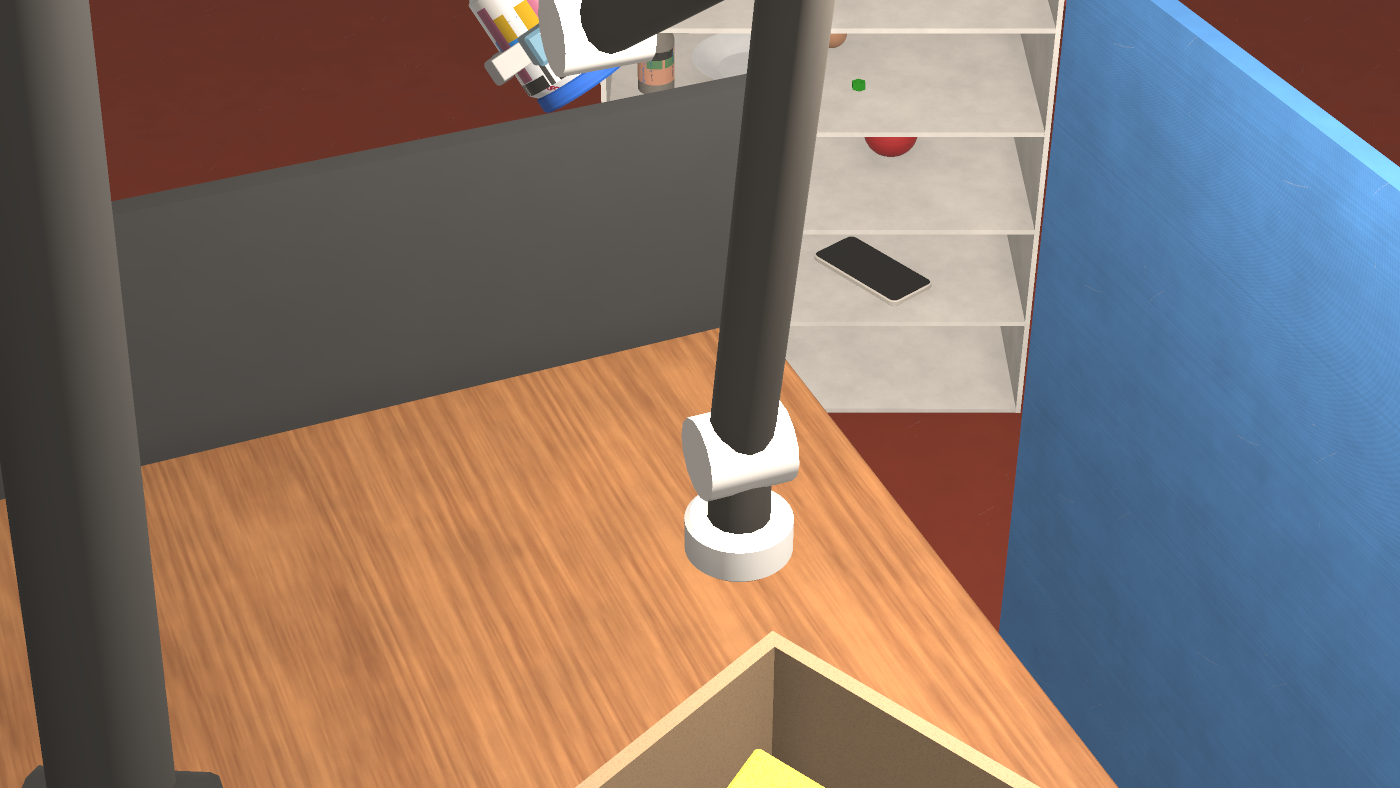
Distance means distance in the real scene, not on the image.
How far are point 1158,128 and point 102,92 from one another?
231.7cm

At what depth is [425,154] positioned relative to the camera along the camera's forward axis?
166.4cm

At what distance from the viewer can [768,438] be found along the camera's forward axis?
5.086ft

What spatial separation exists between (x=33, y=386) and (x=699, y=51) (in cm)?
180.9

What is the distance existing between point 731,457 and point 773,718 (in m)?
0.213

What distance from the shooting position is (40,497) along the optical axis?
108.9cm

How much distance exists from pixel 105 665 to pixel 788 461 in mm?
575

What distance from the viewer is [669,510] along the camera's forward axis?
1675 mm

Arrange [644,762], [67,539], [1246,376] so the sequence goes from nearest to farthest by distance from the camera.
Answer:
[67,539], [644,762], [1246,376]

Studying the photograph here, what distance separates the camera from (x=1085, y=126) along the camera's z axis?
186.9cm

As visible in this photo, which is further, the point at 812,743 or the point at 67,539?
the point at 812,743

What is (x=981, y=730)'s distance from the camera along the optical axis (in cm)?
148.6

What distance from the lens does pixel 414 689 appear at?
4.981 feet

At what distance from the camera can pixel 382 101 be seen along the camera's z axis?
3594 mm

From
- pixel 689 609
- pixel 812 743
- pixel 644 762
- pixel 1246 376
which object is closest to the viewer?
pixel 644 762

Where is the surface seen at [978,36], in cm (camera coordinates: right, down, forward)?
(36.3, -46.6, 285.9)

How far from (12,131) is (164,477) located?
2.401 feet

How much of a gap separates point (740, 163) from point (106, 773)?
53.0 centimetres

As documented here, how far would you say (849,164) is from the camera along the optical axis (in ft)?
9.413

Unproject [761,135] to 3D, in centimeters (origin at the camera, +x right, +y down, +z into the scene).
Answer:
(3.8, -15.8, 134.2)

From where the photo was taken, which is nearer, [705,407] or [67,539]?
[67,539]

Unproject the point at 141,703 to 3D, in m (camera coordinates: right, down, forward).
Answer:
(-0.295, 0.163, 1.157)
